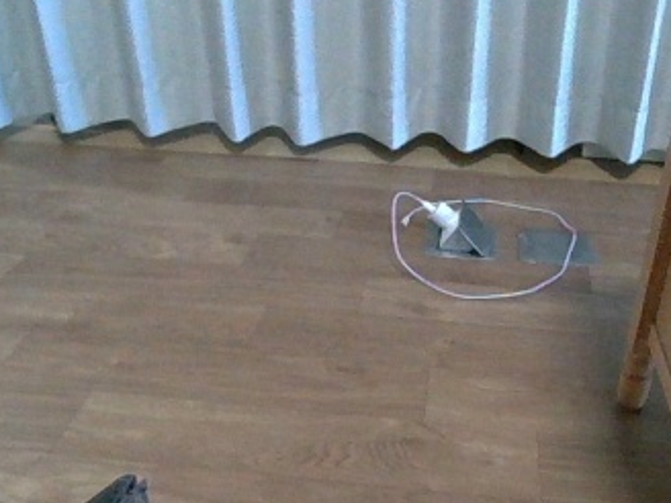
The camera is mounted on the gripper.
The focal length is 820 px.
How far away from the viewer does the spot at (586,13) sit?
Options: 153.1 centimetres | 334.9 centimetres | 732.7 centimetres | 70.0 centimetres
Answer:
153.1 centimetres
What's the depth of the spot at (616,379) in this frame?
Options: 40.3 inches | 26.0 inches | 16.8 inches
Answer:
40.3 inches
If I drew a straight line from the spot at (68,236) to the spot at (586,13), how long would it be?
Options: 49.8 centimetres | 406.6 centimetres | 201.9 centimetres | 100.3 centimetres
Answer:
100.3 centimetres
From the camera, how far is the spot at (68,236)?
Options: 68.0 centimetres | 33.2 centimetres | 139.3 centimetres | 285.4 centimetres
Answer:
139.3 centimetres
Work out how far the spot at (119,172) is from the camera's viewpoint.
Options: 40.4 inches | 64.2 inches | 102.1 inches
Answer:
64.2 inches
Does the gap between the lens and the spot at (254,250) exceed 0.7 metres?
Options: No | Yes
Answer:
Yes
